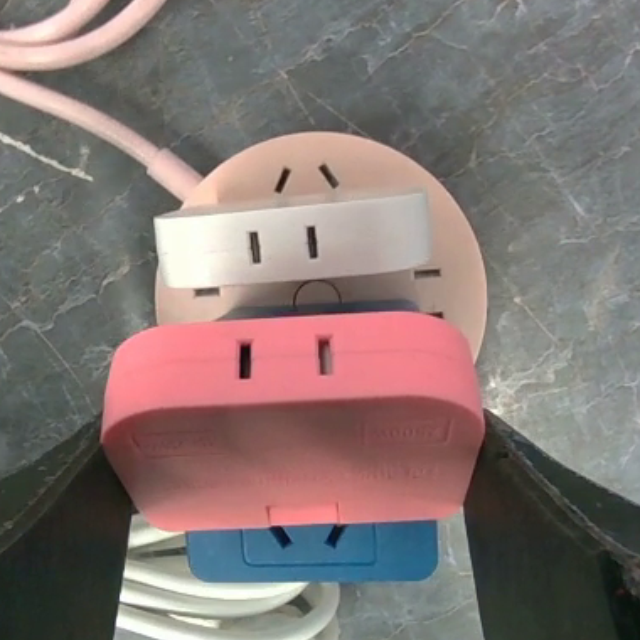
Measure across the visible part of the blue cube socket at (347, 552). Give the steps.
True size ≈ 6.2 cm
Opposite edges: (189, 560), (437, 549)
Apparent size = √((437 - 189)² + (560 - 549)²) = 248 px
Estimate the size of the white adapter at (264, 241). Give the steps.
True size ≈ 6.1 cm
Opposite edges: (158, 251), (430, 226)
Apparent size = √((430 - 158)² + (251 - 226)²) = 273 px
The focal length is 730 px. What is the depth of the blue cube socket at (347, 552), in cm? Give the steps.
Distance = focal length × true size / apparent size = 730 × 6.2 / 248 = 18.2 cm
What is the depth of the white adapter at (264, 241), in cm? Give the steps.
Distance = focal length × true size / apparent size = 730 × 6.1 / 273 = 16.3 cm
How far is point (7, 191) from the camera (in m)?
0.256
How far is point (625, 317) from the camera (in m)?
0.236
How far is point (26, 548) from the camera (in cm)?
8.6
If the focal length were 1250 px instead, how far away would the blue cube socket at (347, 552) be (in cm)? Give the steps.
Distance = focal length × true size / apparent size = 1250 × 6.2 / 248 = 31.2 cm
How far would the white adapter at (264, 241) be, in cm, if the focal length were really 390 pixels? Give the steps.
Distance = focal length × true size / apparent size = 390 × 6.1 / 273 = 8.7 cm
